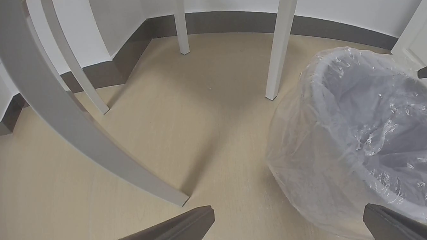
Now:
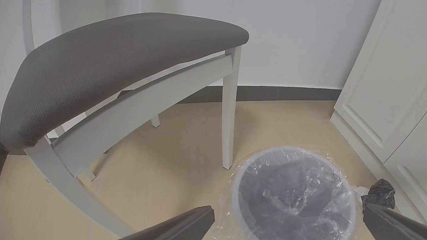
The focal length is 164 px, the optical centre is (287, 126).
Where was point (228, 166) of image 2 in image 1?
[273, 97]
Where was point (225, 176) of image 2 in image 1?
[268, 107]
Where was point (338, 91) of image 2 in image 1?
[395, 39]
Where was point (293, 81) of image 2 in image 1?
[346, 16]
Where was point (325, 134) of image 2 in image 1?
hidden
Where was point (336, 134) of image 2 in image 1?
hidden
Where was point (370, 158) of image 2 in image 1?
out of view
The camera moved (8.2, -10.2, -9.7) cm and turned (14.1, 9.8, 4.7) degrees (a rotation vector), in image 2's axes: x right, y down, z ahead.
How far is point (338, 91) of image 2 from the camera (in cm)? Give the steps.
Match in image 1: (395, 39)
Lens distortion: too large to triangulate
Estimated depth ≈ 111.4 cm
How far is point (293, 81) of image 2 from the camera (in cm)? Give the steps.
Match in image 1: (346, 16)
Lens distortion: too large to triangulate
Estimated depth ≈ 92.0 cm
